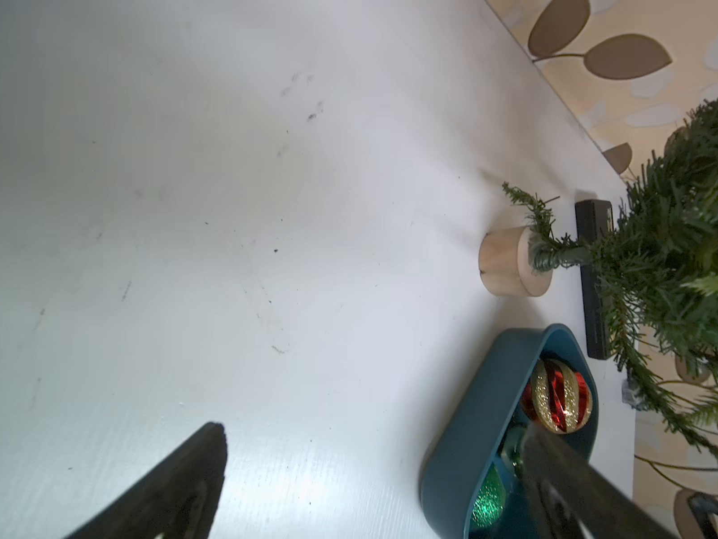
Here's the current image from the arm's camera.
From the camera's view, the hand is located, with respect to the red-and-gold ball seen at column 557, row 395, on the left.
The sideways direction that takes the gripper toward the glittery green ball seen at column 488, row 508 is right.
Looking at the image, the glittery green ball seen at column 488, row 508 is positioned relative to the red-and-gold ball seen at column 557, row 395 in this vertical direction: down.
